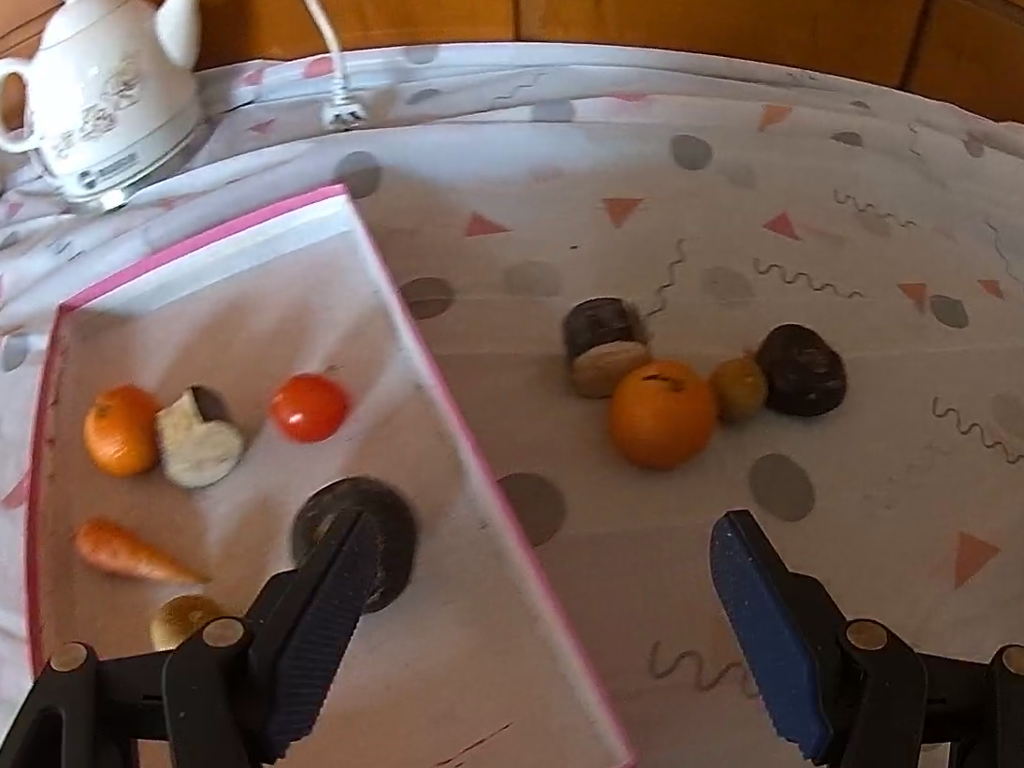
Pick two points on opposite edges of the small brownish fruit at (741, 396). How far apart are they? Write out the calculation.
Physical size ≈ 2.5 cm
Edge pixels: (730, 359), (748, 418)
Size in pixels = sqrt((748 - 730)^2 + (418 - 359)^2) = 62 px
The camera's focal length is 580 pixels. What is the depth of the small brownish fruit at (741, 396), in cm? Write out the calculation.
Distance from the camera = focal length * physical size / size in pixels = 580 * 2.5 / 62 = 23.4 cm
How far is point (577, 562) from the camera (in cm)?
19.4
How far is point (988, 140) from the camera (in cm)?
43.8
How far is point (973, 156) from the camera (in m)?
0.370
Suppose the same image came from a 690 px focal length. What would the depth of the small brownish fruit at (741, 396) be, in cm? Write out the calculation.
Distance from the camera = focal length * physical size / size in pixels = 690 * 2.5 / 62 = 27.8 cm
